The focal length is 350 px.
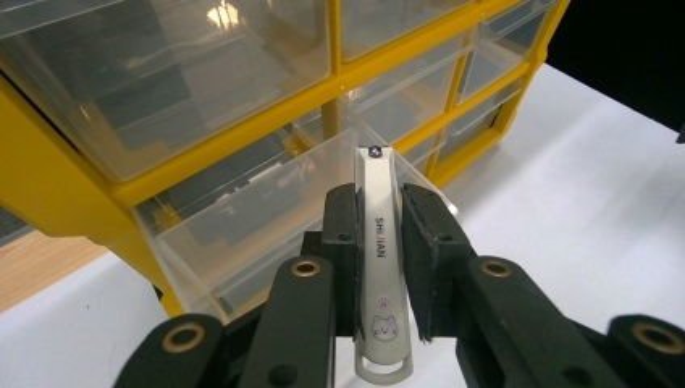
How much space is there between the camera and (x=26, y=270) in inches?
14.53

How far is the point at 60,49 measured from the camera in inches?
4.07

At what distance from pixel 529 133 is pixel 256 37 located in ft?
1.377

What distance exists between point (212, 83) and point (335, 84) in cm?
6.7

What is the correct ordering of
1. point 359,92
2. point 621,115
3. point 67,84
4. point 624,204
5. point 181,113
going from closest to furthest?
1. point 67,84
2. point 181,113
3. point 359,92
4. point 624,204
5. point 621,115

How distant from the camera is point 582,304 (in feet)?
1.080

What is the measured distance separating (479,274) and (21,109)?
0.425 feet

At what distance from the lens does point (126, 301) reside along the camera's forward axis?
33.2 cm

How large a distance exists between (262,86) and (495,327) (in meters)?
0.138

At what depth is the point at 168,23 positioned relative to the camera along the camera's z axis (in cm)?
11.8

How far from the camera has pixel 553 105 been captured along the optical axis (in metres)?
0.486

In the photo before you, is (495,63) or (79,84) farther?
(495,63)

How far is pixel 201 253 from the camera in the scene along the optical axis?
0.179 metres

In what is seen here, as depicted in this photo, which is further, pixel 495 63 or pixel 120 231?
pixel 495 63

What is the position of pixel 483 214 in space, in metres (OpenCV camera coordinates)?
(0.157, 0.023, 0.385)

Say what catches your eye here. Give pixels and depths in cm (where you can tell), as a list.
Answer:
- nail clipper (380, 259): 8.8 cm
- open clear-plastic drawer (267, 225)

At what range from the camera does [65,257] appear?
1.239 ft

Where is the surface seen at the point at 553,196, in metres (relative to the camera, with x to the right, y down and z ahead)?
(0.243, 0.004, 0.399)
